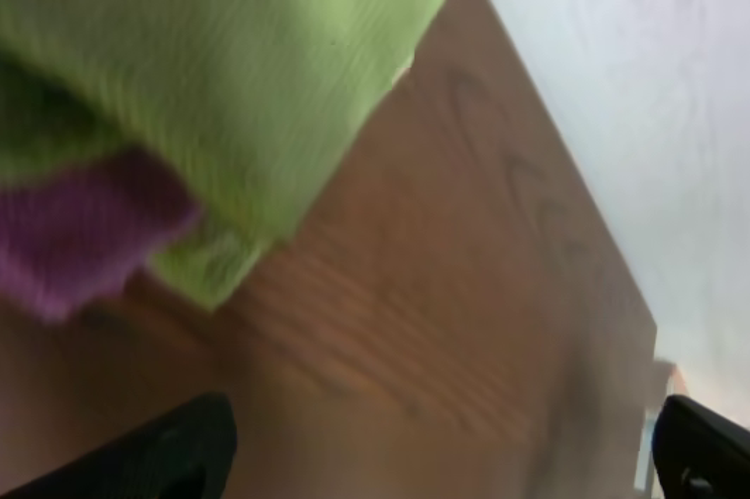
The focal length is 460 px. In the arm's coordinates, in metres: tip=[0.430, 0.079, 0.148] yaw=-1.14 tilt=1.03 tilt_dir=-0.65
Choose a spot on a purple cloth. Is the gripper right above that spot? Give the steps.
Purple cloth: at (78, 227)
Where the gripper would land: (117, 326)
Offset right in the picture: about -0.041 m
Offset up in the picture: about 0.038 m
Picture right, in the arm's axes = (cos(yaw), sin(yaw)) = (cos(-1.14), sin(-1.14)) = (0.418, -0.909)
Picture up, in the arm's axes = (-sin(yaw), cos(yaw)) = (0.909, 0.418)
Move = offset right * picture right + offset up * picture up = -0.041 * (0.418, -0.909) + 0.038 * (0.909, 0.418) = (0.017, 0.053) m
New position = tip + move = (0.430, 0.079) + (0.017, 0.053) = (0.447, 0.132) m
Distance to move = sqrt(0.017^2 + 0.053^2) = 0.056 m
Lined up (within 0.02 m)? 0.056 >= 0.02, so no
